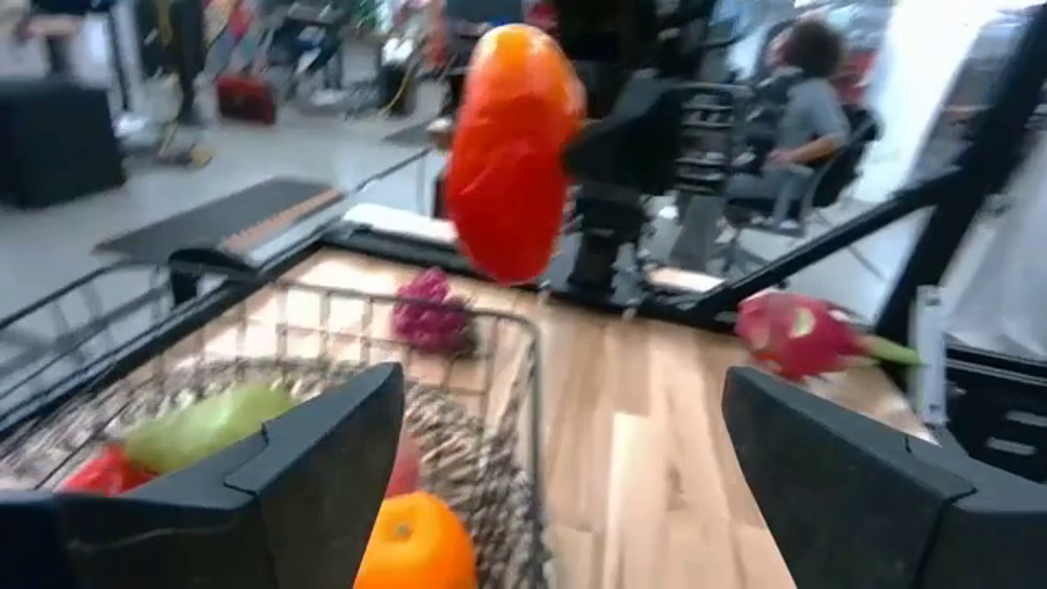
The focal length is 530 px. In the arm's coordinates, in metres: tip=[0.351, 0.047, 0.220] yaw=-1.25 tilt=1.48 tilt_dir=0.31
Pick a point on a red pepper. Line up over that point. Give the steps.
Red pepper: at (107, 476)
Going straight down, the gripper lands: below the image
Offset right in the image ≈ -0.221 m
Offset up in the image ≈ 0.129 m
Image right, in the arm's axes = (cos(yaw), sin(yaw)) = (cos(-1.25), sin(-1.25)) = (0.315, -0.949)
Image up, in the arm's axes = (-sin(yaw), cos(yaw)) = (0.949, 0.315)
Move = offset right × image right + offset up × image up = -0.221 × (0.315, -0.949) + 0.129 × (0.949, 0.315) = (0.053, 0.250) m
Target = tip + move = (0.351, 0.047) + (0.053, 0.250) = (0.404, 0.297) m
Distance to move = √(0.053² + 0.250²) = 0.256 m
Lined up before moving (within 0.02 m)? 0.256 ≥ 0.02, so no
